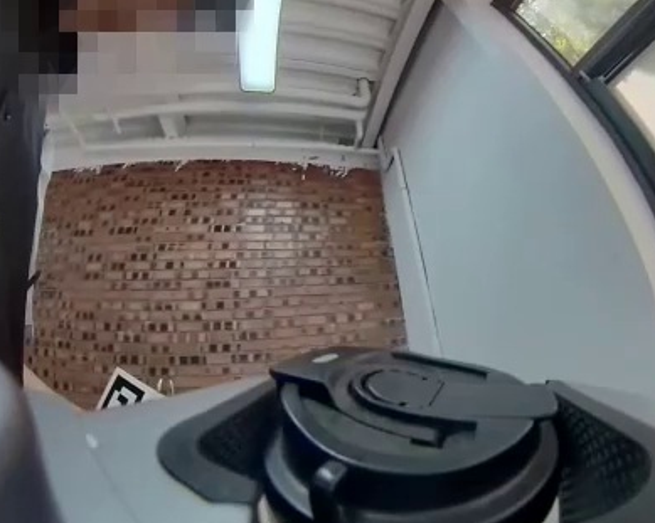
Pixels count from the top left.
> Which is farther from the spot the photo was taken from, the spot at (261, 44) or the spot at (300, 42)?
The spot at (300, 42)
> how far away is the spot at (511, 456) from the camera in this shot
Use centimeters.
5.2 centimetres
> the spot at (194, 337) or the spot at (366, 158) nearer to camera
The spot at (194, 337)
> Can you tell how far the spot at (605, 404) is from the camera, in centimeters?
4.4 centimetres
